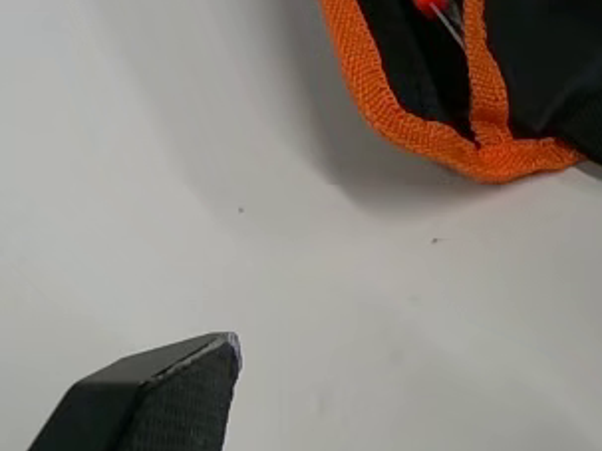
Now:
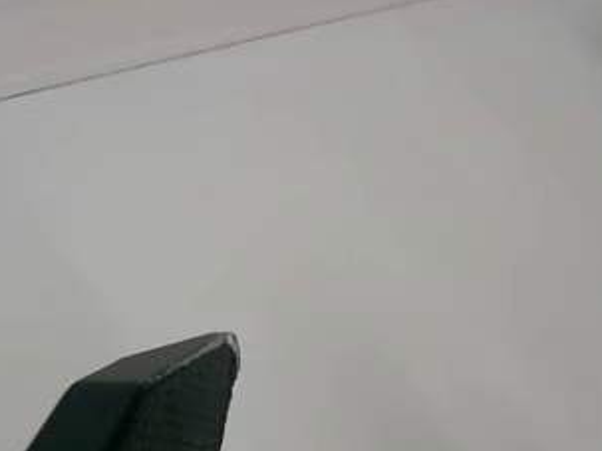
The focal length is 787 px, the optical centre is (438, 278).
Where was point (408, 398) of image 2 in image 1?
[14, 303]
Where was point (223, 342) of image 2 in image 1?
on the gripper
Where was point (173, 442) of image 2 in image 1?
on the gripper
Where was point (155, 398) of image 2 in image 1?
on the gripper
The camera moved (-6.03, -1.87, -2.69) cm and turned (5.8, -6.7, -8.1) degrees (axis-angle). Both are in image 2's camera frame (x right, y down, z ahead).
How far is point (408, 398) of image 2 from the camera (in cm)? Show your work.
In image 1: (14, 303)
Lens distortion: small
Corrected for the turn = (14, 303) rotated by (-5.8, 6.7, 8.1) degrees = (120, 329)
Disparity in x = 120 - 408 = -288 px
Pixels from centre = 120 - 438 = -318 px
Depth = (focal length * move right - pixels from centre * move ahead) / disparity = (787 * (-6.03) - (-318) * (-2.69)) / (-288) = (-4745.61 - 855.42) / (-288) = -5601.03 / (-288) = 19.4 cm
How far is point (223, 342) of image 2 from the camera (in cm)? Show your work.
In image 1: it moves with the camera, so can't triangulate
Estimated depth ≈ 9.7 cm
